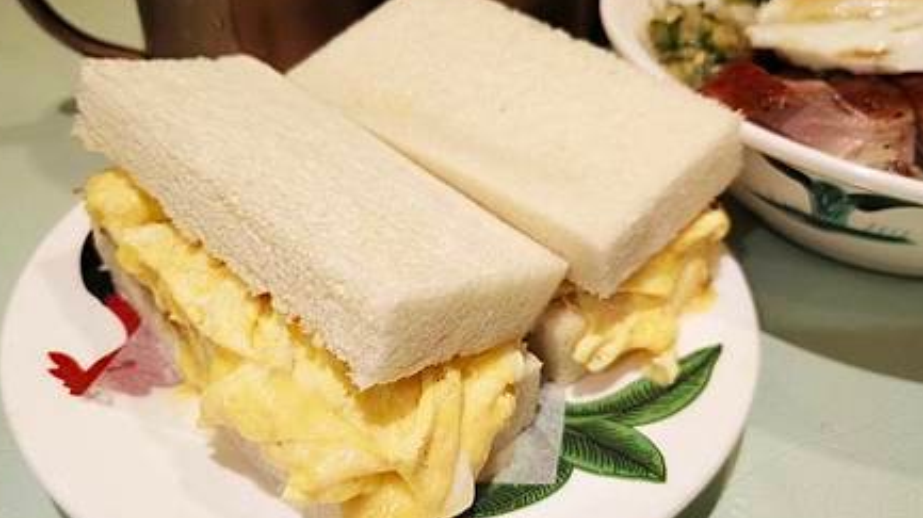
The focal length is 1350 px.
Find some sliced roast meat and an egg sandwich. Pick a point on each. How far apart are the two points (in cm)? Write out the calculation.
Sliced roast meat: at (826, 114), depth: about 34.8 cm
Egg sandwich: at (318, 288), depth: about 28.8 cm
Offset across the image: about 13.2 cm
Depth offset = 34.8 - 28.8 = 6.0 cm
Total distance = sqrt(offset across the image^2 + depth offset^2) = sqrt(13.2^2 + 6.0^2) = 14.5 cm
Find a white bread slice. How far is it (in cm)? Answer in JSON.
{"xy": [316, 212], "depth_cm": 30.3}
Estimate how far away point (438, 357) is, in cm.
28.9
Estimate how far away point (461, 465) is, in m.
0.283
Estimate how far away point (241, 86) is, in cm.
35.2
